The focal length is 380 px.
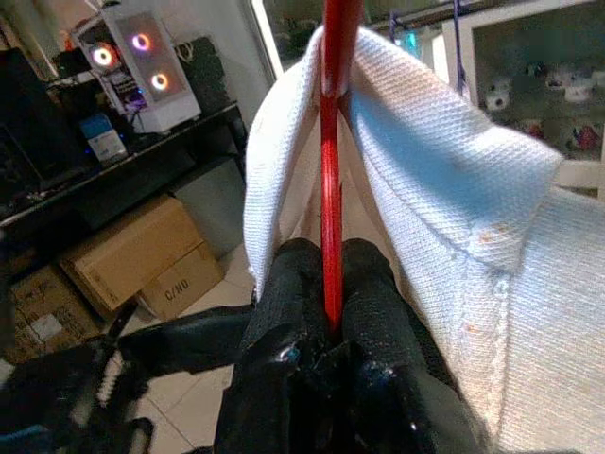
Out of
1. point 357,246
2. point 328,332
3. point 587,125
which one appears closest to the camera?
point 328,332

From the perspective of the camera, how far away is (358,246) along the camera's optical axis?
0.291ft

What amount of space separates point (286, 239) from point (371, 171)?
0.032 meters

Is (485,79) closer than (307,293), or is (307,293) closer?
(307,293)

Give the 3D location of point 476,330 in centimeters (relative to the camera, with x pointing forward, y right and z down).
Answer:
(6.9, 3.2, 2.0)

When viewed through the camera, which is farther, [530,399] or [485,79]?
[485,79]

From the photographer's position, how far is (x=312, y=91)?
8.2 cm

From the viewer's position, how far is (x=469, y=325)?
7.0 centimetres

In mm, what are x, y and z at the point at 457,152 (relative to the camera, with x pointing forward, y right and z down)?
(68, 27, -12)

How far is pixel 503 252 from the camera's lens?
6.5 centimetres

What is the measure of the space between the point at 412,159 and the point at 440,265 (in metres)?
0.021

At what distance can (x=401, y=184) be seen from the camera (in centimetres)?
7.8

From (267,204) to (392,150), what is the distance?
1.39 inches

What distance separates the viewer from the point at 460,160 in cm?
6.7

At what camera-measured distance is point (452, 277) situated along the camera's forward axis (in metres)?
0.072

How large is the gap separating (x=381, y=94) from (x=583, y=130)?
955 mm

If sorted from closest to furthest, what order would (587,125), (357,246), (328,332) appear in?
(328,332), (357,246), (587,125)

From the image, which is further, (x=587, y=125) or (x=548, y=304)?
(x=587, y=125)

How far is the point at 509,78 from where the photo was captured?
2.834 feet

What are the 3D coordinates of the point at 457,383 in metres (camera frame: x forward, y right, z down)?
(0.070, 0.028, 0.029)

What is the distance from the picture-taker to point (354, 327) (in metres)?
0.063

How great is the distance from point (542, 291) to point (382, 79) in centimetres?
4.8
